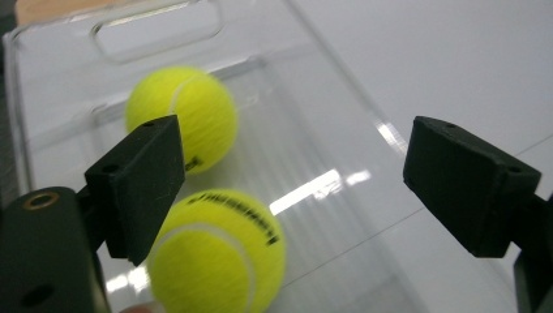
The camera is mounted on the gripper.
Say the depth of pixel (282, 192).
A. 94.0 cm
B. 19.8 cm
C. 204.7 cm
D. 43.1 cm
B. 19.8 cm
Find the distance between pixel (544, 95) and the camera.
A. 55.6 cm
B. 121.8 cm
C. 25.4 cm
C. 25.4 cm
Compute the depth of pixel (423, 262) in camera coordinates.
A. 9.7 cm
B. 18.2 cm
B. 18.2 cm
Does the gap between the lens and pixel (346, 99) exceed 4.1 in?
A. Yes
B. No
A. Yes
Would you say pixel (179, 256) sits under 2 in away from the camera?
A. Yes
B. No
B. No
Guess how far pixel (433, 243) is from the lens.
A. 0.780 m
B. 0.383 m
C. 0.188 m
C. 0.188 m
